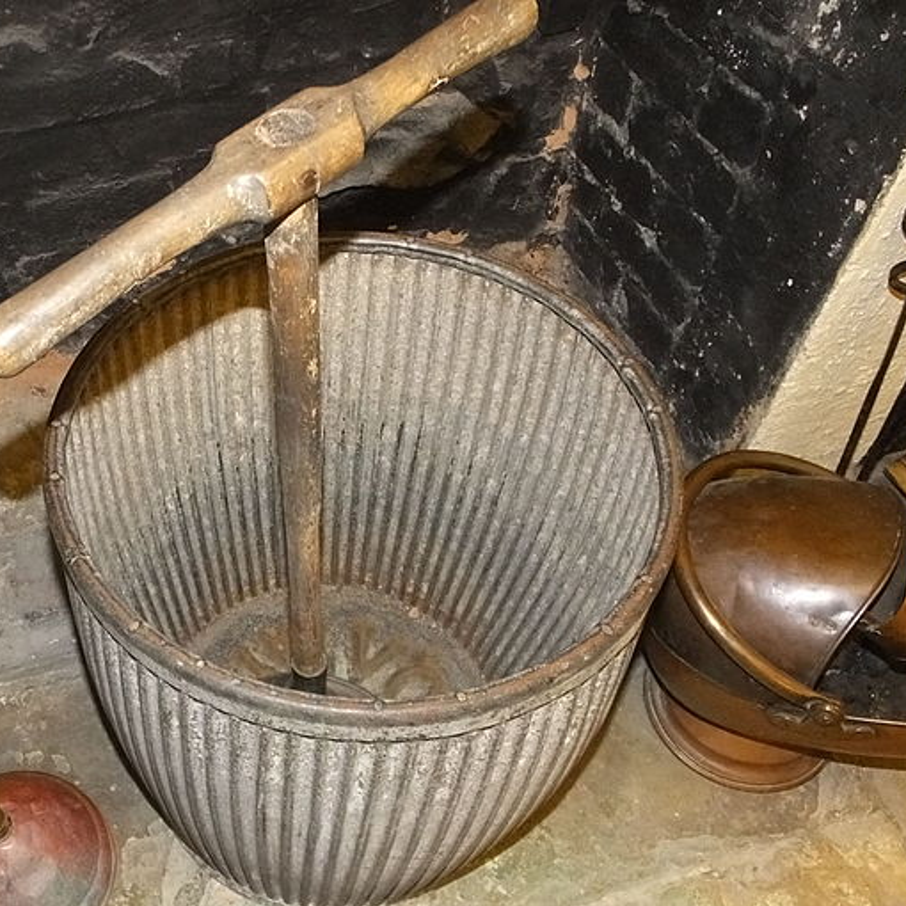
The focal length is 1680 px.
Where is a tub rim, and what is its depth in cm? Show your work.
Location: (341, 707)
Edge pixels: (59, 542), (677, 532)
Size in the image = sqrt((677 - 59)^2 + (542 - 532)^2) = 618 px
Real size: about 42.8 cm
Distance = focal length * real size / size in the image = 1680 * 42.8 / 618 = 116.3 cm
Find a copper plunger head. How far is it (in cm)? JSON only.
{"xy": [18, 871], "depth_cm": 149.3}
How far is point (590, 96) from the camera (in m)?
1.749
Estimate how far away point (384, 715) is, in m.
1.122
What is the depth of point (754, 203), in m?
1.514
